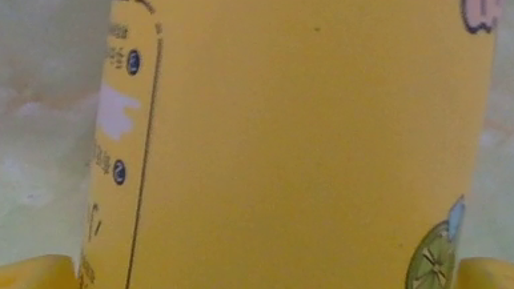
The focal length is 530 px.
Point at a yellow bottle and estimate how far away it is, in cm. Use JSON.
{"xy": [300, 73], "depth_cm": 6.6}
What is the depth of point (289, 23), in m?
0.07
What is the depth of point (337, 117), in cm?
6.7
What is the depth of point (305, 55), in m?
0.07
